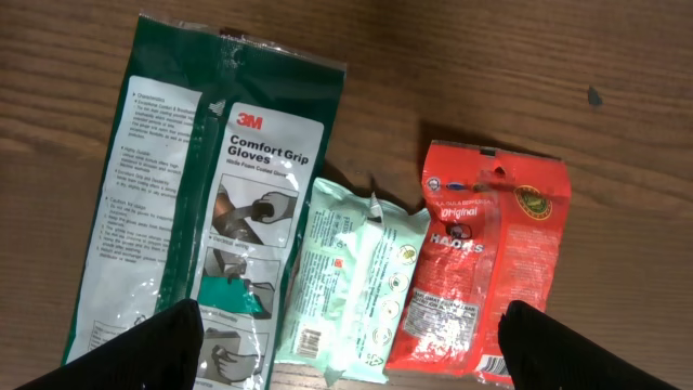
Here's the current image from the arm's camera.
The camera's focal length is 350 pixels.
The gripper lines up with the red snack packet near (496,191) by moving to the right.
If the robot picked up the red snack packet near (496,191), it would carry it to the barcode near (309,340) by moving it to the left in the frame.
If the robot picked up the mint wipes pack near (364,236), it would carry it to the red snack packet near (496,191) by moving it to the right in the frame.
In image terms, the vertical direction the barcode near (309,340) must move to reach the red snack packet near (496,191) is up.
